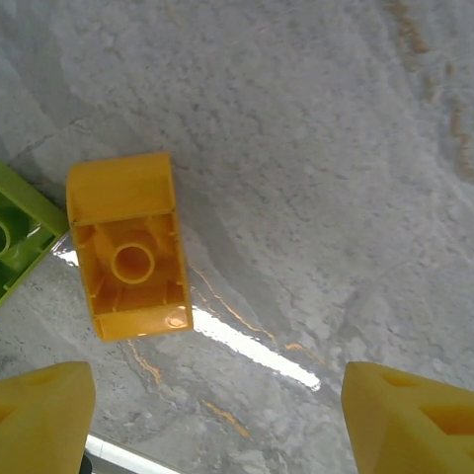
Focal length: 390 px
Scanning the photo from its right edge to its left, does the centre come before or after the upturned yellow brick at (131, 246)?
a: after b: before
b

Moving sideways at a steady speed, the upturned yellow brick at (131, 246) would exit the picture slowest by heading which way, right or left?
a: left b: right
b

